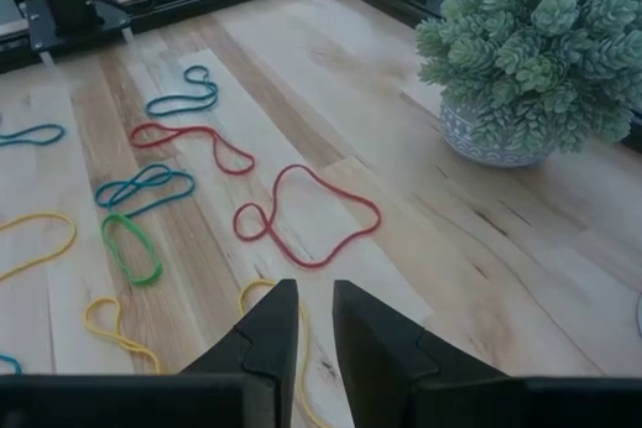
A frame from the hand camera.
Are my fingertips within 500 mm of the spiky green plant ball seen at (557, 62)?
yes

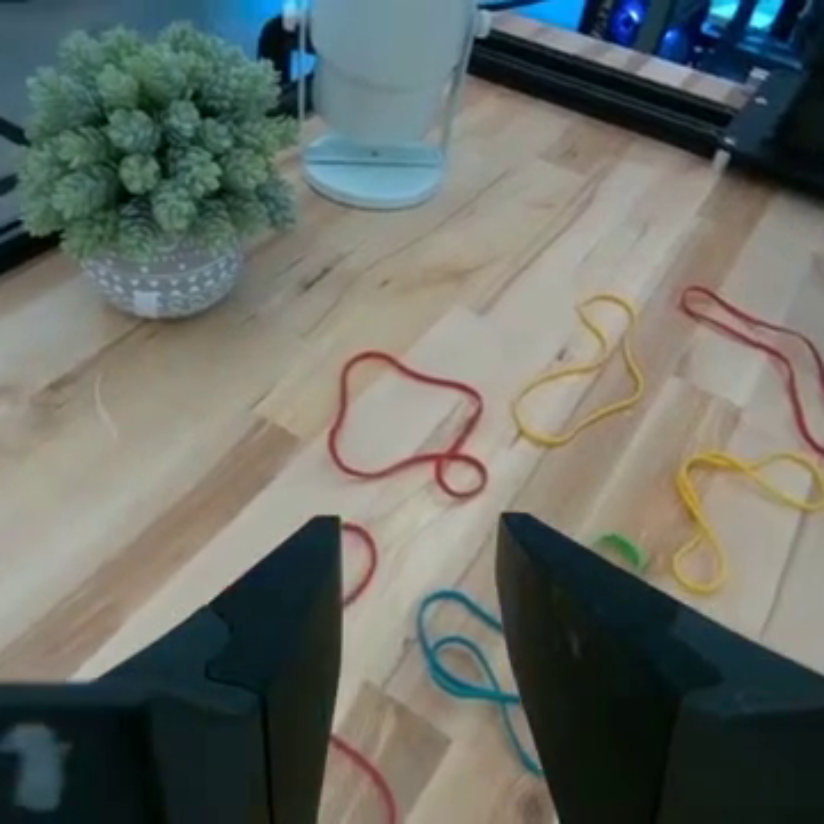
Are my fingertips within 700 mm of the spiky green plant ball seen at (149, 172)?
yes

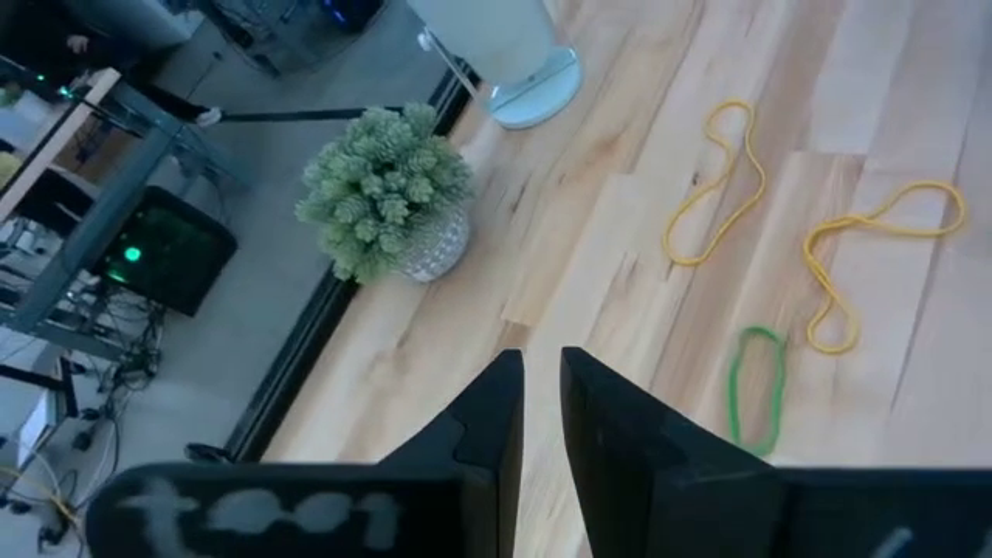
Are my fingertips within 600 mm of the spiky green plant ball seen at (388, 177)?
yes

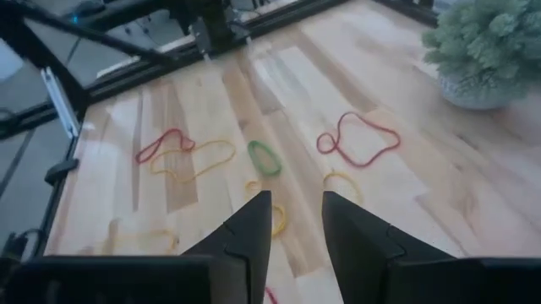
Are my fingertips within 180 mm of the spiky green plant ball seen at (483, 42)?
no

